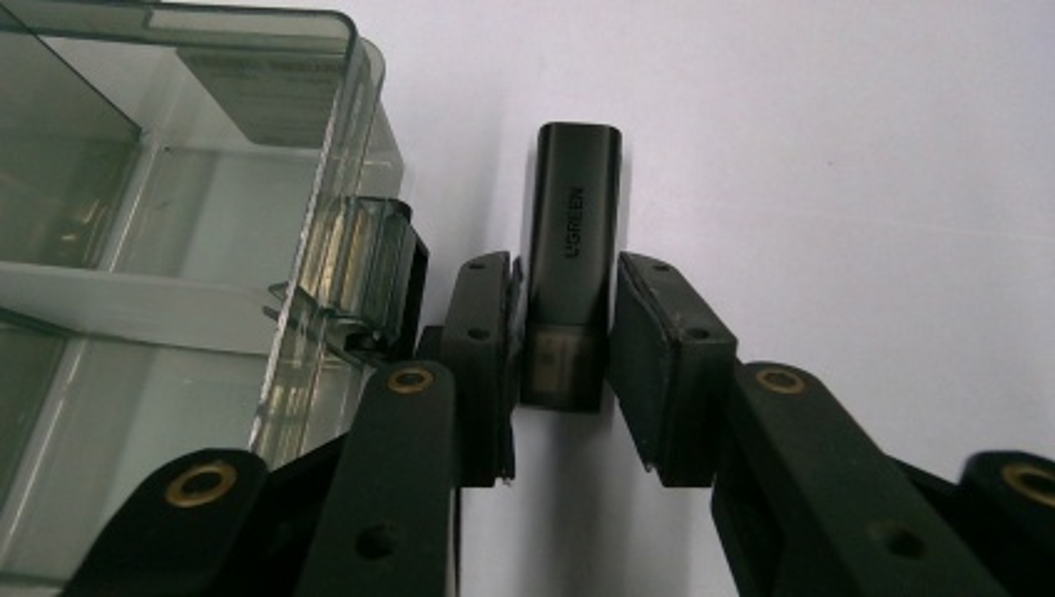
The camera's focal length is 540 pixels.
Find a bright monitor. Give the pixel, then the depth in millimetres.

I don't see the bright monitor anywhere in the frame.

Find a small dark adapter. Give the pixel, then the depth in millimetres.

(571, 262), 101 mm

